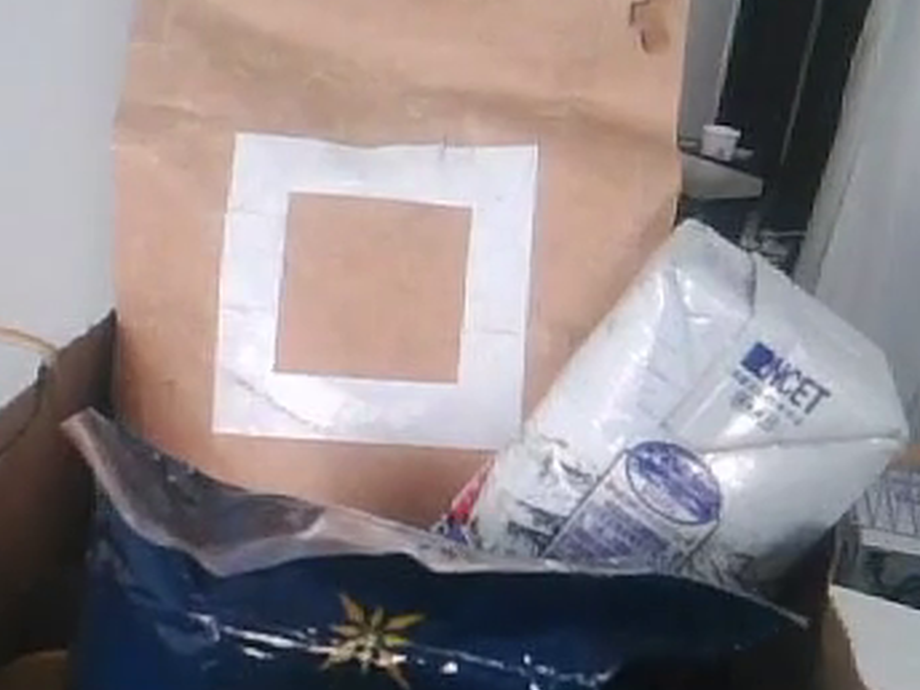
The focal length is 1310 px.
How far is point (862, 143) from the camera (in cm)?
197.5
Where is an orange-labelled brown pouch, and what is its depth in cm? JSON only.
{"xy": [397, 169], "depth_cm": 28.4}
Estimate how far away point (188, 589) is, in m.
0.171
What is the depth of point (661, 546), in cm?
20.4
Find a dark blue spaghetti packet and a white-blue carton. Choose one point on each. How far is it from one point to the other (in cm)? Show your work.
Dark blue spaghetti packet: at (330, 677), depth ≈ 16.7 cm
White-blue carton: at (691, 434), depth ≈ 20.1 cm
Difference in the image plane ≈ 6.3 cm
Depth difference = 20.1 - 16.7 = 3.4 cm
Straight-line distance = sqrt(difference in the image plane^2 + depth difference^2) = sqrt(6.3^2 + 3.4^2) = 7.2 cm
